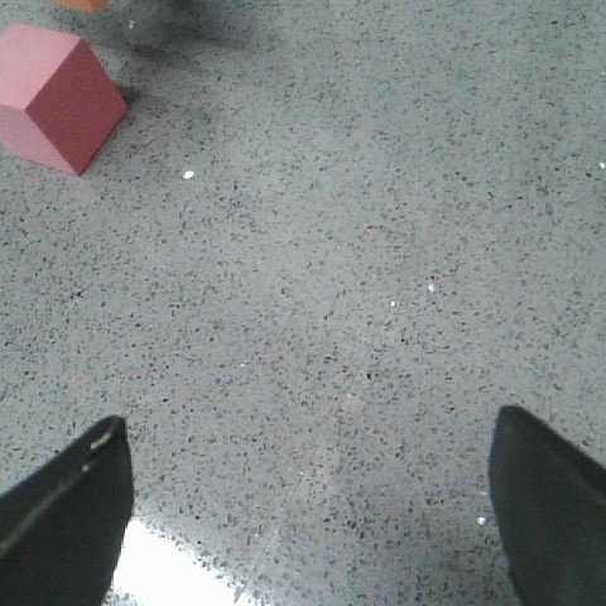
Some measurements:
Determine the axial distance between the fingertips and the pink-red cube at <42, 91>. About 10.6 in.
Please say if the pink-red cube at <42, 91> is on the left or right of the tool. From what I can see, left.
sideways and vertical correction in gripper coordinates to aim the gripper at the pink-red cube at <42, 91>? Move the gripper 6.1 in to the left and 2.0 in up.
